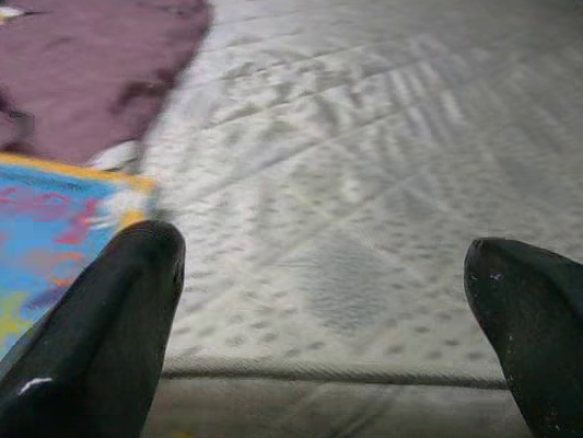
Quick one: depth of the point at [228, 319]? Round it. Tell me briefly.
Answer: 30 centimetres or so.
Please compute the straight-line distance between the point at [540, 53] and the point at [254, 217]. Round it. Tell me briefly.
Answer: Straight line: 81 centimetres.
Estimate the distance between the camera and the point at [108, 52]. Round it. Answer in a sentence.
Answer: It's about 55 centimetres away.
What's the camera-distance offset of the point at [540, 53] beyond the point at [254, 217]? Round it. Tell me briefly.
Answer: 51 centimetres, approximately.
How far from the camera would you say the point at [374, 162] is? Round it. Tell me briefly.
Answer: Roughly 47 centimetres from the viewpoint.
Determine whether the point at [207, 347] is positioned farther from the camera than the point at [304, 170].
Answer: no
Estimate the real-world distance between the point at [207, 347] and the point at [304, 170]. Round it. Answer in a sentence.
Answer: It's about 22 centimetres.
